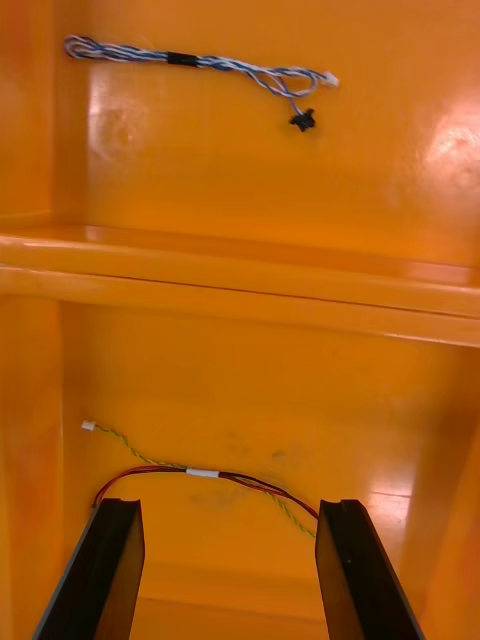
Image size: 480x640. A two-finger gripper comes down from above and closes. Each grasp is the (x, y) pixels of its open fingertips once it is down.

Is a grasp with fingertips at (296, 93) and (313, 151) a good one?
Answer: Yes

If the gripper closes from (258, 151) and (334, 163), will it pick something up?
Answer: No

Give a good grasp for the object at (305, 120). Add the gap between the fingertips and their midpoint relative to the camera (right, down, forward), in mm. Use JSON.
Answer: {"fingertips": [[290, 98], [310, 150]], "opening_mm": 31, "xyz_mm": [40, -114, 229]}

